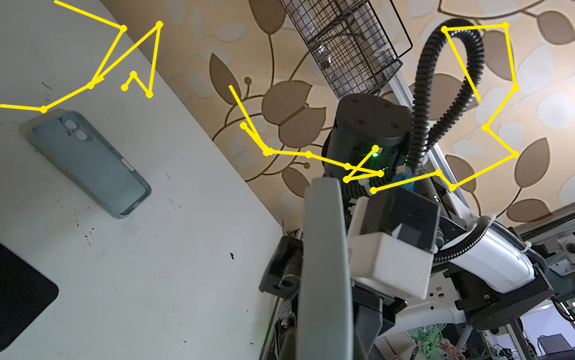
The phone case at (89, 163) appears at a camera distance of 17.4 inches.
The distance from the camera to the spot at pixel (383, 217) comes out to 5.4 inches.
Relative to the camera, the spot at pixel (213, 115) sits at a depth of 29.2 inches.
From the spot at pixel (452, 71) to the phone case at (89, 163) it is 25.6 inches.
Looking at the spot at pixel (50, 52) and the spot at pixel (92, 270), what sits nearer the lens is the spot at pixel (92, 270).
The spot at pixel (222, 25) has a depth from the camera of 25.4 inches.
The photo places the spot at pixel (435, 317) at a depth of 16.7 inches.
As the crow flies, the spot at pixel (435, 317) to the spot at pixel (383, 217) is 15.2 inches.
